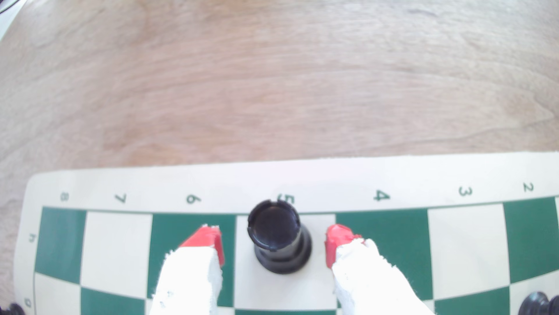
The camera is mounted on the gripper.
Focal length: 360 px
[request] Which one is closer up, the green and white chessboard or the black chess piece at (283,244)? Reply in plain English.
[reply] Of the green and white chessboard and the black chess piece at (283,244), the one in front from the camera's view is the black chess piece.
